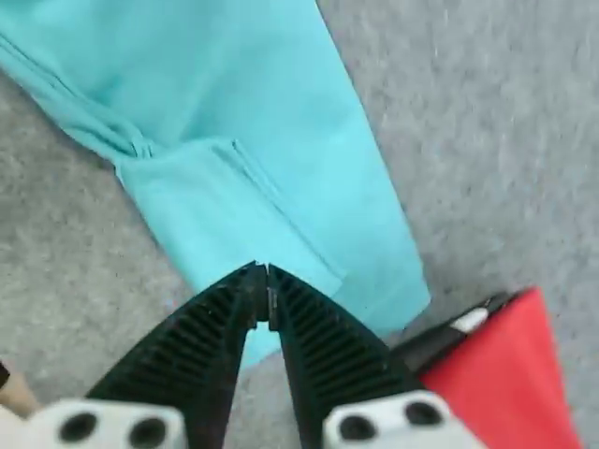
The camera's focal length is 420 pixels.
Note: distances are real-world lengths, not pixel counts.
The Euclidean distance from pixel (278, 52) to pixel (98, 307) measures 173 mm.
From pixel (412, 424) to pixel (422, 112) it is 194 mm.
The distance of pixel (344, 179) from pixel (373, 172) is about 17 mm.
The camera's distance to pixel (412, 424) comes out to 76 mm.
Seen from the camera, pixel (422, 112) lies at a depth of 238 mm.
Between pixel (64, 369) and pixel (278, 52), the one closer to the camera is pixel (278, 52).
